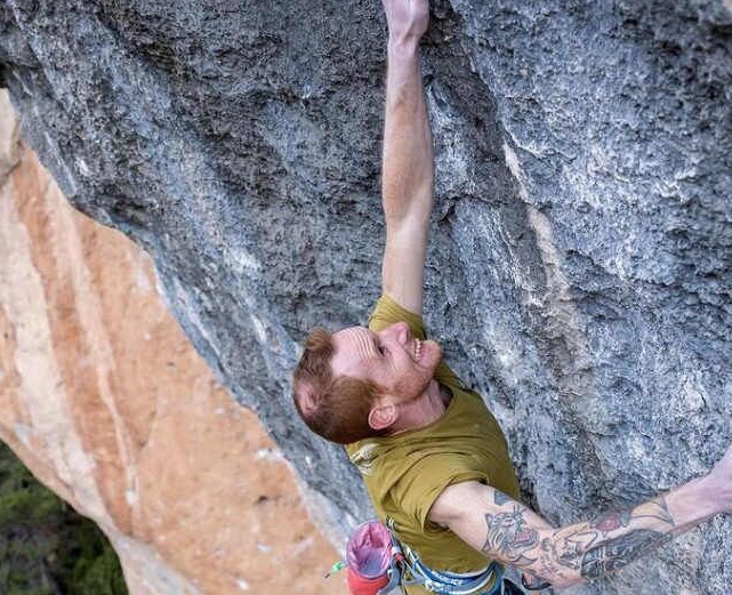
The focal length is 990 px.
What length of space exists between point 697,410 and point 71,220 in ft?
12.3

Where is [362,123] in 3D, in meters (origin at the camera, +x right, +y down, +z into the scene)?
(-0.01, -0.40, 2.29)

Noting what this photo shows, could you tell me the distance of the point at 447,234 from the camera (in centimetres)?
234

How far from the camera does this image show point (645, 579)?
8.04 feet

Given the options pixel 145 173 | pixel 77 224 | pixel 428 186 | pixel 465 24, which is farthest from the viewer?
pixel 77 224

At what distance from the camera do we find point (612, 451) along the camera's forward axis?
2.20 metres

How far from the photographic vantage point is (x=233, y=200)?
273 centimetres

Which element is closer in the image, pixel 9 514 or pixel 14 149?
pixel 14 149

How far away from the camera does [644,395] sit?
2.02 m

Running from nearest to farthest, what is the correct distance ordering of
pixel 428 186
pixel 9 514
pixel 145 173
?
pixel 428 186 < pixel 145 173 < pixel 9 514

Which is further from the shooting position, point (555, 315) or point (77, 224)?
point (77, 224)

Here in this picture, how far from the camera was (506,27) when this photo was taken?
5.67ft

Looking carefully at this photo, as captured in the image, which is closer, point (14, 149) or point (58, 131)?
point (58, 131)

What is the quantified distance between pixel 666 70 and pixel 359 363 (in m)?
0.94

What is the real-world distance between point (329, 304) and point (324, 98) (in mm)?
738

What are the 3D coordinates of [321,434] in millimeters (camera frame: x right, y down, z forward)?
(-102, 314, 2262)

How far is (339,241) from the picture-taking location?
8.76ft

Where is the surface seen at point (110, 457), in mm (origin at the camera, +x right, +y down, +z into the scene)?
(-1399, 875, 5391)

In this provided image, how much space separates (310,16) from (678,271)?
0.99 m

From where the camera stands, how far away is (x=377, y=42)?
2.11m

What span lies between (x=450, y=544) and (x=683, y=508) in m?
0.78

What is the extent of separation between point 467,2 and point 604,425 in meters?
0.96

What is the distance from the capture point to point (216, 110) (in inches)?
96.6
